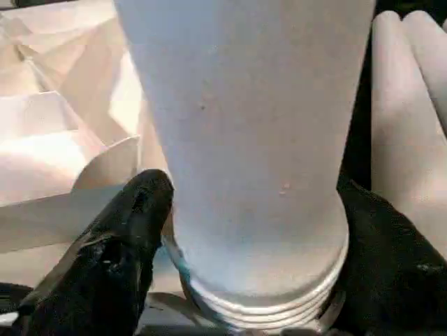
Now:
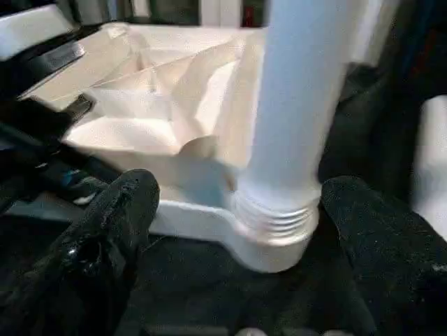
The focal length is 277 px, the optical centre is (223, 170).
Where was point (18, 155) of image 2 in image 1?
out of view
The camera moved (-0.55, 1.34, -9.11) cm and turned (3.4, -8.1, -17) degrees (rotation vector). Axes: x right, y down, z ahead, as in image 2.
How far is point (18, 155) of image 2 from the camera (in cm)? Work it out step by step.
Same point in image 1: out of view, so can't triangulate
Estimated depth ≈ 17.6 cm
